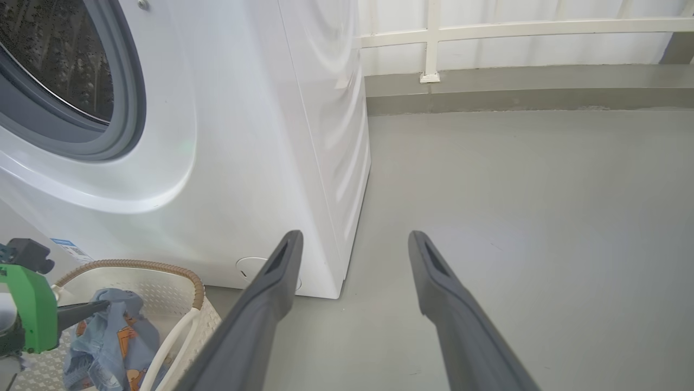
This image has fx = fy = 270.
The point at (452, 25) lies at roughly 83 cm from the camera.
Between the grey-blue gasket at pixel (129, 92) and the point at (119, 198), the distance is 19 cm.
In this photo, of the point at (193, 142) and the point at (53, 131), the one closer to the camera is the point at (193, 142).
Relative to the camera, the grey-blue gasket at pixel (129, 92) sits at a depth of 25 cm.
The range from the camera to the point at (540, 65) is 92 cm.
